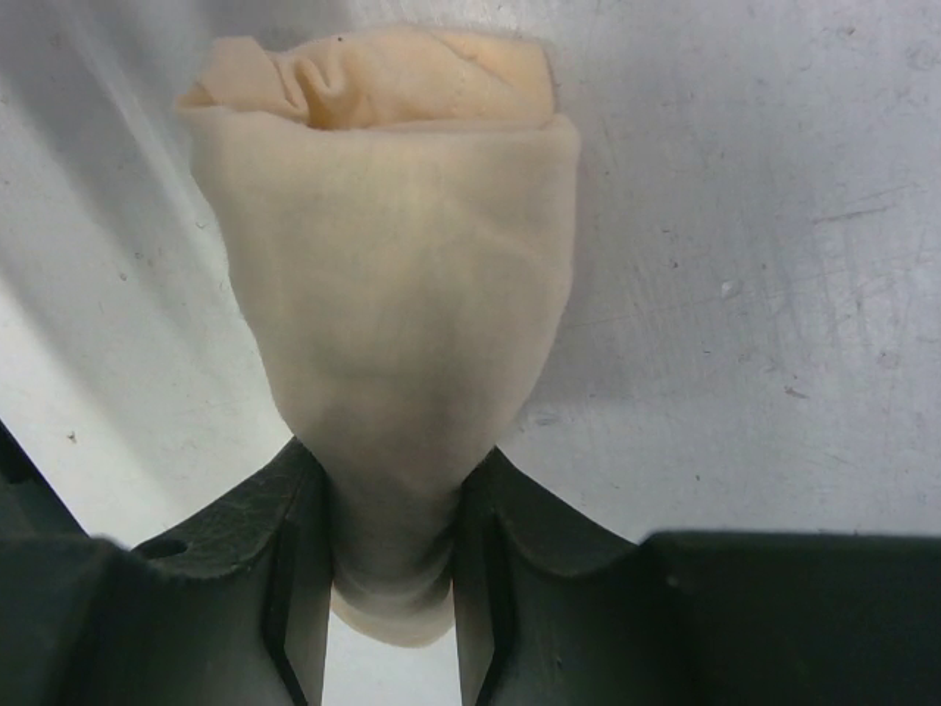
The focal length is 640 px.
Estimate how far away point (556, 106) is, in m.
0.110
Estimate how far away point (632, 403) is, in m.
0.137
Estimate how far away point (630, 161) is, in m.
0.111
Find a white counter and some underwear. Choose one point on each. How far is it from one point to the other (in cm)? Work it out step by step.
White counter: pixel (815, 222), depth ≈ 10.5 cm
Underwear: pixel (399, 294), depth ≈ 8.6 cm
Difference in the image plane ≈ 7.0 cm
Depth difference = 10.5 - 8.6 = 1.9 cm
Total distance = √(difference in the image plane² + depth difference²) = √(7.0² + 1.9²) = 7.3 cm
